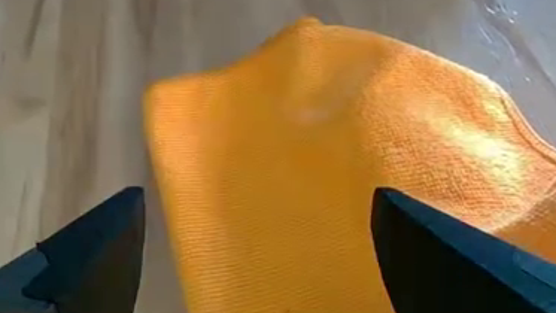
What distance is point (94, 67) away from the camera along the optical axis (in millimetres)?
283

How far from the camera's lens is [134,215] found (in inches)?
3.63

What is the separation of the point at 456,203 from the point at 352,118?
0.187ft

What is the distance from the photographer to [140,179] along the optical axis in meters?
0.241

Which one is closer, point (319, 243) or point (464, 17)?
point (319, 243)

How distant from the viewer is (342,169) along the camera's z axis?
22.3 centimetres

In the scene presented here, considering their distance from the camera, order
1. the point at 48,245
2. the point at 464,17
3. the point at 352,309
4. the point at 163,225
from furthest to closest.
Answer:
the point at 464,17
the point at 163,225
the point at 352,309
the point at 48,245

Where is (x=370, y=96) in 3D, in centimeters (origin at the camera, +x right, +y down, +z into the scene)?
(4.2, -2.8, 22.9)

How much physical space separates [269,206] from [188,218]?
37 millimetres

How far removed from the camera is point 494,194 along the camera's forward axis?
0.208 meters

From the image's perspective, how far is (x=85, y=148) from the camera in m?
0.253

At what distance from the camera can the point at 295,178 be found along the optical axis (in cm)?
22.9

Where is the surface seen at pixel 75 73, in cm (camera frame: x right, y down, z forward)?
(-12.4, -5.1, 28.2)

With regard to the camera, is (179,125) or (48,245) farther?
(179,125)

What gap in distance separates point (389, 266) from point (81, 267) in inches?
2.40

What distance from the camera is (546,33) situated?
0.273 meters

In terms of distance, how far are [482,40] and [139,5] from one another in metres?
0.211

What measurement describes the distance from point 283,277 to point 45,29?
0.755 feet

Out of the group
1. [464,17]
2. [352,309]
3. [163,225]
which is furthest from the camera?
[464,17]

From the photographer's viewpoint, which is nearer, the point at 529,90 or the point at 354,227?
the point at 354,227

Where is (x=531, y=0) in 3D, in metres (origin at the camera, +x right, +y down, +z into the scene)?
(0.144, -0.090, 0.287)

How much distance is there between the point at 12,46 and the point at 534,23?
0.316 meters

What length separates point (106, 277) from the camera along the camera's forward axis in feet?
0.256
